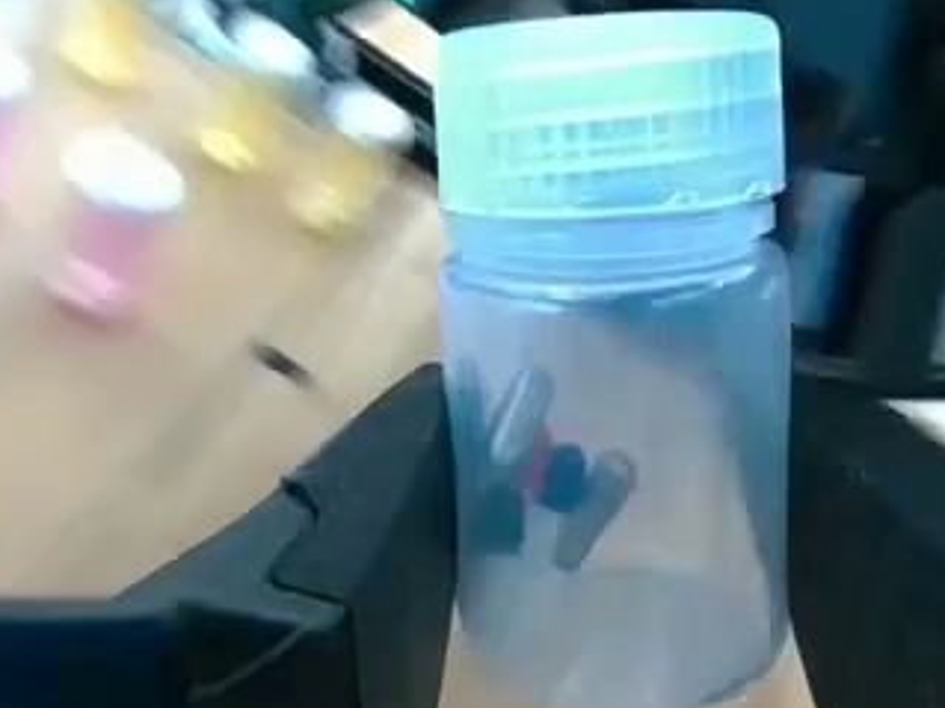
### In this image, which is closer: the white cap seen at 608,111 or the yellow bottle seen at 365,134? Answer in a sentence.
Of the white cap seen at 608,111 and the yellow bottle seen at 365,134, the lower depth value goes to the white cap.

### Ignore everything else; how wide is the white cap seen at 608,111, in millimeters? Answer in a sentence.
From the image, the width of the white cap seen at 608,111 is estimated at 18 millimeters.

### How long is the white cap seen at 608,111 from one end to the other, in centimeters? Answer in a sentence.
Measured along its longest side, the white cap seen at 608,111 is about 3.3 centimeters.

